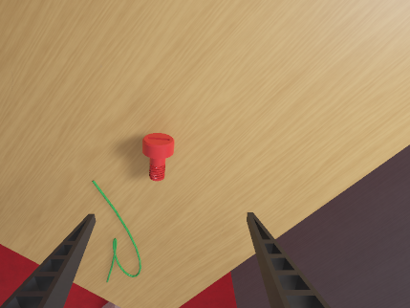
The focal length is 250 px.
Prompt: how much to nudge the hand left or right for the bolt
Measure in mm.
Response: 20mm left.

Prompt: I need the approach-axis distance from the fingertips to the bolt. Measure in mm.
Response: Approx. 114mm.

